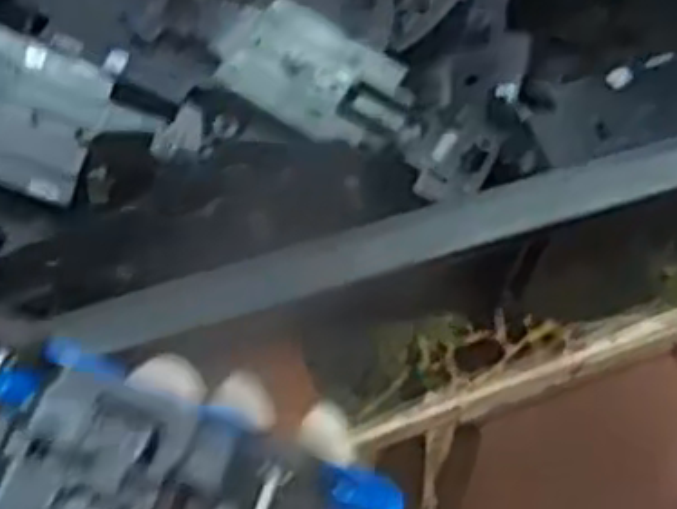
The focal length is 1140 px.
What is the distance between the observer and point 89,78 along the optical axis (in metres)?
0.371

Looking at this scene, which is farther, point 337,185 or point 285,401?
point 285,401

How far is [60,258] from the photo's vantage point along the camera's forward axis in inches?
13.56

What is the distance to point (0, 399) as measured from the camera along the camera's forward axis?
0.945ft

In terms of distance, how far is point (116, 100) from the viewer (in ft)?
1.220

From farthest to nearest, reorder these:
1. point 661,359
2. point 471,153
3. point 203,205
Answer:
point 661,359
point 471,153
point 203,205

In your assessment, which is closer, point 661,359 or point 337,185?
point 337,185

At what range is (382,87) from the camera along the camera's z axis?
1.275ft

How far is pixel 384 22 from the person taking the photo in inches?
15.92

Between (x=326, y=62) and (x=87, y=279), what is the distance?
11.2cm

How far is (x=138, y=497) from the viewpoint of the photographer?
0.273 metres

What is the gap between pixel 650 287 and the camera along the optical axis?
43.7 centimetres

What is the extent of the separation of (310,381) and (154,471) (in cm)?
14.9

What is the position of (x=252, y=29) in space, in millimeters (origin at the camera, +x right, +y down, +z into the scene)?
(-29, -77, 388)

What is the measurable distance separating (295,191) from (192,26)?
7.7 centimetres

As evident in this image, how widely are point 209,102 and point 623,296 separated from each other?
173mm

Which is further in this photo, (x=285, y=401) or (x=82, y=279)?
(x=285, y=401)

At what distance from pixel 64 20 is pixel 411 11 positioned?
12.4 cm

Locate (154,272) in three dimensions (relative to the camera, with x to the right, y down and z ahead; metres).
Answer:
(-0.056, 0.006, 0.347)

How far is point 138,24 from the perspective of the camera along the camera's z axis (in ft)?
1.258

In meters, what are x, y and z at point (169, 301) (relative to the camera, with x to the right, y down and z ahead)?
(-0.051, 0.014, 0.343)

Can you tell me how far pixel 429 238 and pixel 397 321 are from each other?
0.271 ft

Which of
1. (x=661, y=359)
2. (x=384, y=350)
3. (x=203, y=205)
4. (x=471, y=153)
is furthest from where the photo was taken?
(x=661, y=359)
